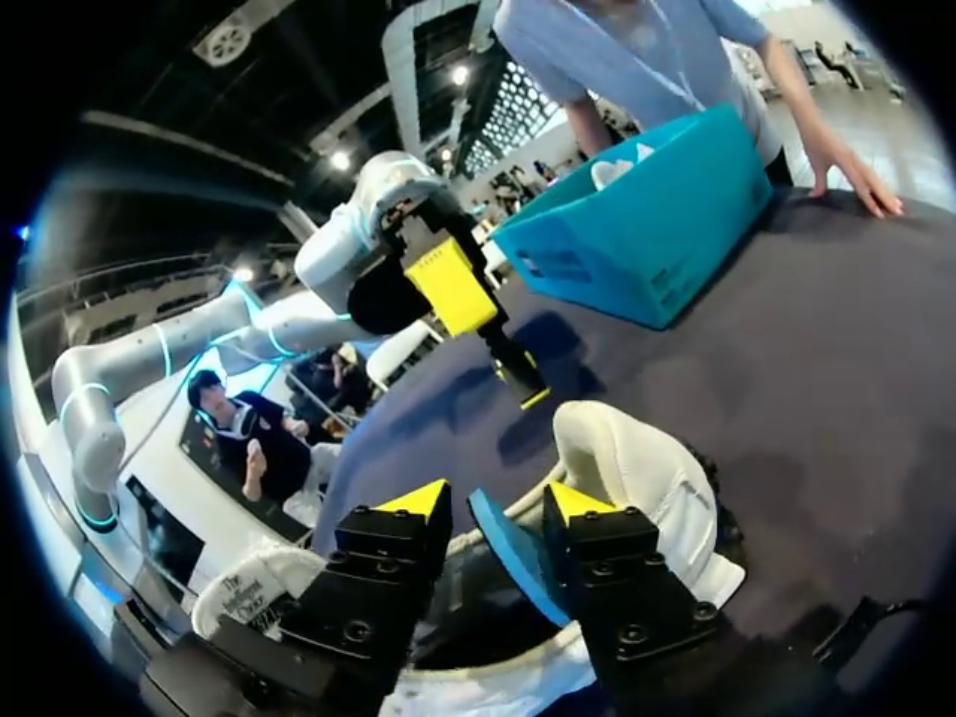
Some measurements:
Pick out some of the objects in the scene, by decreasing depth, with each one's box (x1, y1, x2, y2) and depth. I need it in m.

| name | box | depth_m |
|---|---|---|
| white chair | [366, 320, 442, 391] | 1.746 |
| white shoe | [592, 160, 635, 191] | 0.452 |
| teal plastic bin | [493, 106, 772, 329] | 0.232 |

